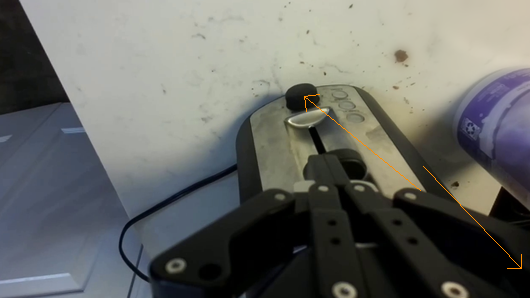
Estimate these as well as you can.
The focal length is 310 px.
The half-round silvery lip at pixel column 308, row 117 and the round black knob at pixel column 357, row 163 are 3.2 inches apart.
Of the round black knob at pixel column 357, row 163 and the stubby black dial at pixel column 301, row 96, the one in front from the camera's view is the round black knob.
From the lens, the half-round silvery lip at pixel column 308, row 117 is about 10.1 inches away.
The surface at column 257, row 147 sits 9.9 inches from the camera.
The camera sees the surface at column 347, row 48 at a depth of 11.4 inches.
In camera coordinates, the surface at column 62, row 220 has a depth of 27.9 inches.
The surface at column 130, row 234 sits 23.2 inches from the camera.
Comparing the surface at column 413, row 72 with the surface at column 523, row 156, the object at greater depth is the surface at column 413, row 72.
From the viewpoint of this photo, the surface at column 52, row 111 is 46.9 inches away.
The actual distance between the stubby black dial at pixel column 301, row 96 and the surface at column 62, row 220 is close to 27.3 inches.
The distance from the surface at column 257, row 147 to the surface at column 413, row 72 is 7.2 inches.
